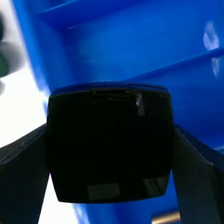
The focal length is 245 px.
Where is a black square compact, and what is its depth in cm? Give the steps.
Location: (110, 143)
Opposite edges: (46, 143), (173, 143)
Apparent size = 173 - 46 = 127 px
Physical size ~ 6.6 cm
Distance = focal length * physical size / apparent size = 245 * 6.6 / 127 = 12.7 cm
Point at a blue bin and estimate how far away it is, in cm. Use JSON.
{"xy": [165, 25], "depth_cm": 27.1}
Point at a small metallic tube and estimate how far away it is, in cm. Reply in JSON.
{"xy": [165, 219], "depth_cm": 27.0}
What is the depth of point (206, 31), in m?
0.266
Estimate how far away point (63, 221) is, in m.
0.285
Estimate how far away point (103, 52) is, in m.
0.278
